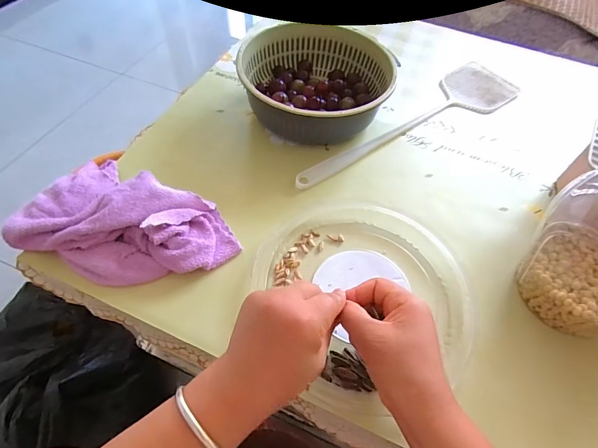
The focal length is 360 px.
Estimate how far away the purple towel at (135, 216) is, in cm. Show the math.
Edges: (2, 230), (241, 248)
Actual size: about 26.5 cm
Size in pixels = sqrt((241 - 2)^2 + (248 - 230)^2) = 240 px
Distance from the camera = focal length * actual size / size in pixels = 360 * 26.5 / 240 = 39.8 cm
